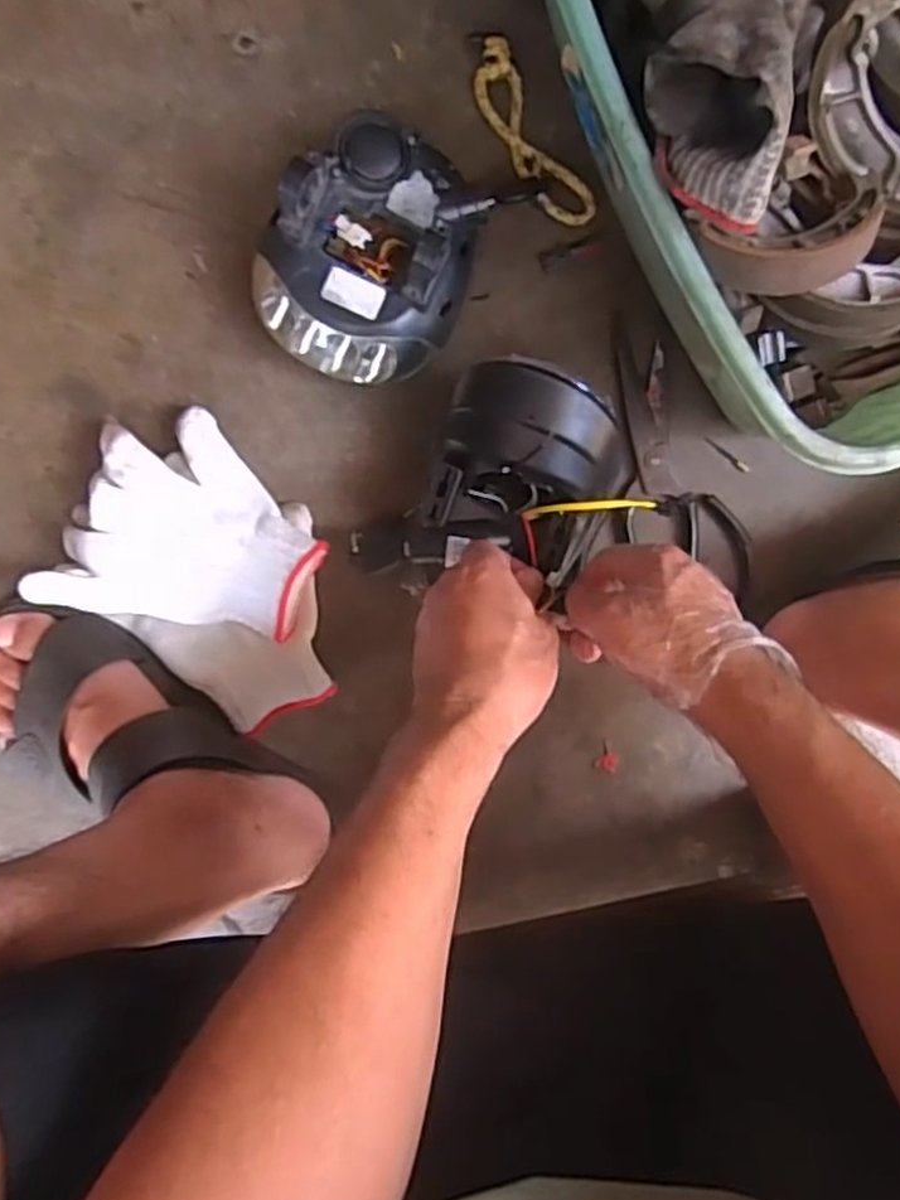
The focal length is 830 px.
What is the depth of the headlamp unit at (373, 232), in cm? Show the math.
Opposite edges: (409, 130), (326, 377)
Real size ≈ 15.3 cm
Size in the image = √((409 − 326)² + (377 − 130)²) = 261 px
Depth = focal length × real size / size in the image = 830 × 15.3 / 261 = 48.7 cm
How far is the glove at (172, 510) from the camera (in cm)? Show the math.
Opposite edges: (26, 576), (314, 574)
Real size ≈ 17.8 cm
Size in the image = √((314 − 26)² + (576 − 574)²) = 288 px
Depth = focal length × real size / size in the image = 830 × 17.8 / 288 = 51.3 cm
